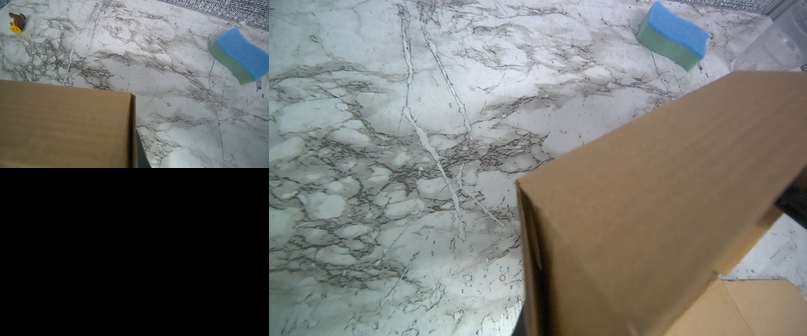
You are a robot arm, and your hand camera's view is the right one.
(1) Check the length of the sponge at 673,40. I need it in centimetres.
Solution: 11.4 cm
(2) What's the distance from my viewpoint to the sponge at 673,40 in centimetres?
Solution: 30.6 cm
